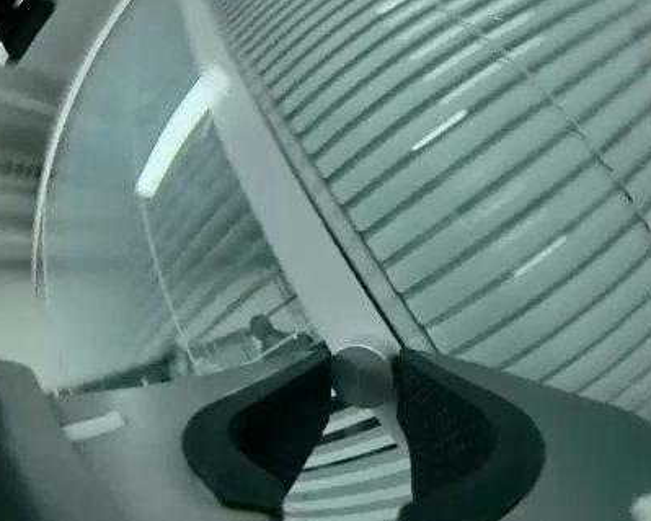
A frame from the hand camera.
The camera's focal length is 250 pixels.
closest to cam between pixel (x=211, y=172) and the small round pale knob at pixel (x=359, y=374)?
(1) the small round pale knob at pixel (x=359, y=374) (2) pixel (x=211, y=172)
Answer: (1)
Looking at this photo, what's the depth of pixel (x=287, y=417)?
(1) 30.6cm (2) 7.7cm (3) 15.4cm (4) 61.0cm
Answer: (2)
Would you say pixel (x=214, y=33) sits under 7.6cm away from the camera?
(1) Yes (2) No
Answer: (2)
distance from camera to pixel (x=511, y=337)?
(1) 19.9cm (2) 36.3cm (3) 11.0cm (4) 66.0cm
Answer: (3)
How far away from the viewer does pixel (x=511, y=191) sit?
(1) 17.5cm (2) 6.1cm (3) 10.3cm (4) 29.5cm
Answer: (3)
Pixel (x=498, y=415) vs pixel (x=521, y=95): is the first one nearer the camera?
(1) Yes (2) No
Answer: (1)
